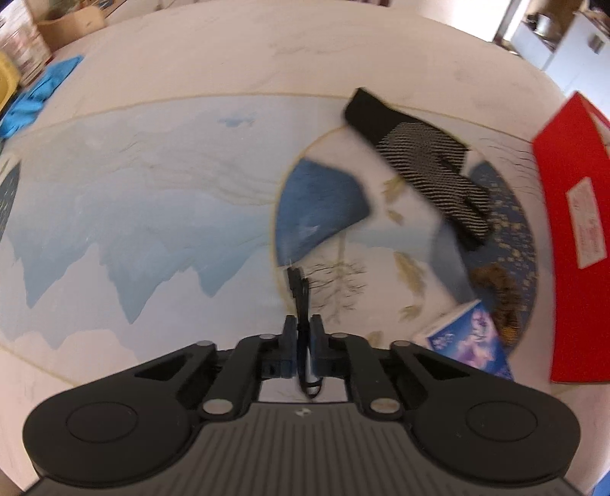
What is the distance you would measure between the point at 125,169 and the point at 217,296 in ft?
0.52

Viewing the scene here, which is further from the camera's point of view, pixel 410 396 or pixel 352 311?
pixel 352 311

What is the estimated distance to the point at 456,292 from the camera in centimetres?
19.5

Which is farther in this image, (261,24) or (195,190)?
(261,24)

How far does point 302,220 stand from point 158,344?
0.14m

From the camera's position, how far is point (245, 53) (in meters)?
0.28

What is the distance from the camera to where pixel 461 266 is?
20.2cm

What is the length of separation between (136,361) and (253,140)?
0.669 ft

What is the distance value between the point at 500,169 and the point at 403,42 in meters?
0.23

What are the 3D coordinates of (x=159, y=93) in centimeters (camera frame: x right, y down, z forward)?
(-16.3, -18.4, 25.9)

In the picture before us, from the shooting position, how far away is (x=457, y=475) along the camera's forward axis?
36 millimetres

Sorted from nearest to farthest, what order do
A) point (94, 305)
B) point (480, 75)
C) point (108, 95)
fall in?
point (94, 305), point (108, 95), point (480, 75)

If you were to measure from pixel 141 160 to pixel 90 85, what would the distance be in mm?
232

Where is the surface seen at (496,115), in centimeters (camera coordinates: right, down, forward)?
(24.6, -17.7, 26.8)

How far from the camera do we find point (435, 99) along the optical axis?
0.27m

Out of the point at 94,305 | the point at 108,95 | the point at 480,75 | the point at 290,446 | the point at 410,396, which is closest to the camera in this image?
the point at 290,446

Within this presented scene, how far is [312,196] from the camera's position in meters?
0.22

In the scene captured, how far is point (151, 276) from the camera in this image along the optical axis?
0.638ft

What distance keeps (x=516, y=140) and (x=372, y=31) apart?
25.0 centimetres

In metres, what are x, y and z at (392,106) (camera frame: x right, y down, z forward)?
(0.093, -0.152, 0.256)

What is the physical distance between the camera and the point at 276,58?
277mm

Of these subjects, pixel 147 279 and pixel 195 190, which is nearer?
pixel 147 279

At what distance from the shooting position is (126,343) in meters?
0.18
